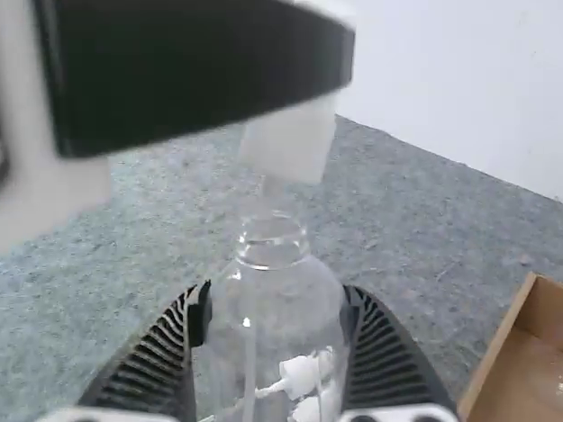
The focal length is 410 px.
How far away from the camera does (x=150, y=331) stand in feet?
0.33

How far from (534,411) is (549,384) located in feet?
0.10

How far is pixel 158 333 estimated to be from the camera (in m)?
0.10

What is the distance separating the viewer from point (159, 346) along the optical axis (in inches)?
3.81

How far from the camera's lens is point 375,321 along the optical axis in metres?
0.10

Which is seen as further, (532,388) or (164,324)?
(532,388)

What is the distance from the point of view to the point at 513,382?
12.78 inches

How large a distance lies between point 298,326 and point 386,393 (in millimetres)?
38

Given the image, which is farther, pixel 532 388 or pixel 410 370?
pixel 532 388

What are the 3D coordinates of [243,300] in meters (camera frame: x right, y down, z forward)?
(-0.011, 0.026, 0.117)

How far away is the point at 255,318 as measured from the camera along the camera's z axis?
11.5 centimetres

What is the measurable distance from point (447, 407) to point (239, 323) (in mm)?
58

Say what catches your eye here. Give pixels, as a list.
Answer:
- clear bottle (266,265)

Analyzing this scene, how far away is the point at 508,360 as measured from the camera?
1.115 feet

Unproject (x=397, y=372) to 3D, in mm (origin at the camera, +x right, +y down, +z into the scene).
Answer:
(25, 35, 88)

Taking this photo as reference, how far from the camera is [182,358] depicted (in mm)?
95
